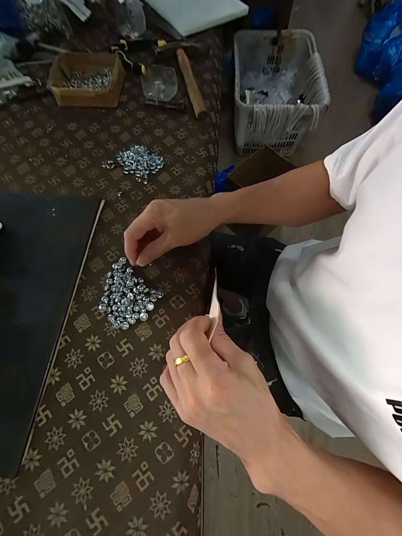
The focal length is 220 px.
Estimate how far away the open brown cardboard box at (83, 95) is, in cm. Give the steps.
Edges: (48, 78), (124, 78)
True span ≈ 16.6 cm
Span in pixels = 124 - 48 = 76 px
Distance = focal length · true span / span in pixels = 220 · 16.6 / 76 = 48.1 cm
